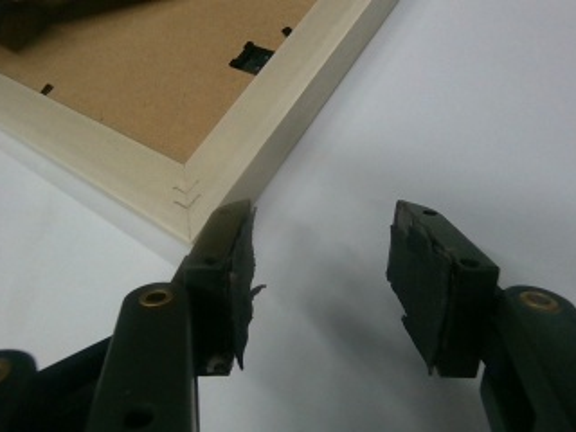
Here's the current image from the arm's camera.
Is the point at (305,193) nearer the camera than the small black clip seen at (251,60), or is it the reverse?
Closer: the point at (305,193)
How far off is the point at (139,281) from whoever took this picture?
The camera is 14.6 centimeters from the point at (139,281).
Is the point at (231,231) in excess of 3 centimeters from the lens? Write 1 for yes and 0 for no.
1
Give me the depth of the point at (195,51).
The camera is 18.8 centimeters from the point at (195,51).
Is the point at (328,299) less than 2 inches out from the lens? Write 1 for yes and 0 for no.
0
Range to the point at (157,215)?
Estimated at 12.4 centimeters.
